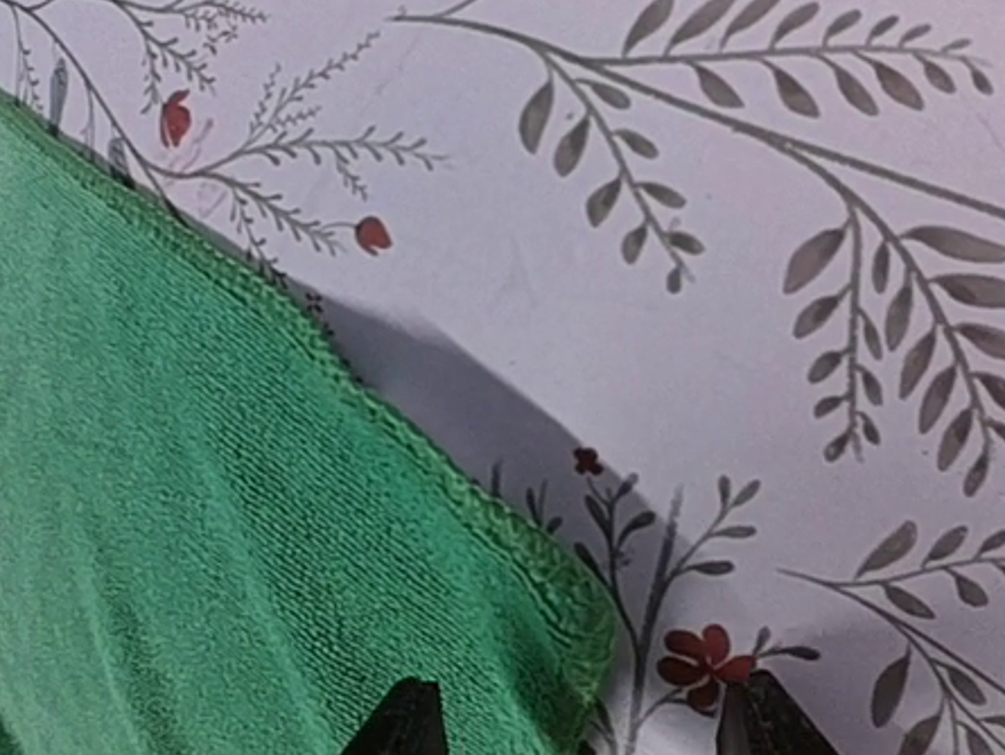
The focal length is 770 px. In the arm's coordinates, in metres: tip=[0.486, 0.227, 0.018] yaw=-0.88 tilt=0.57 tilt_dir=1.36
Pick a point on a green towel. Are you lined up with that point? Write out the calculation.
Green towel: at (154, 552)
Where the gripper would land: (603, 686)
Gap right in the picture ≈ -0.099 m
Gap up in the picture ≈ 0.006 m
Picture right, in the arm's axes = (cos(yaw), sin(yaw)) = (cos(-0.88), sin(-0.88)) = (0.637, -0.771)
Picture up, in the arm's axes = (-sin(yaw), cos(yaw)) = (0.771, 0.637)
Move = gap right × picture right + gap up × picture up = -0.099 × (0.637, -0.771) + 0.006 × (0.771, 0.637) = (-0.058, 0.080) m
New position = tip + move = (0.486, 0.227) + (-0.058, 0.080) = (0.428, 0.307) m
Distance to move = √((-0.058)² + 0.080²) = 0.099 m
Lined up (within 0.02 m)? 0.099 ≥ 0.02, so no
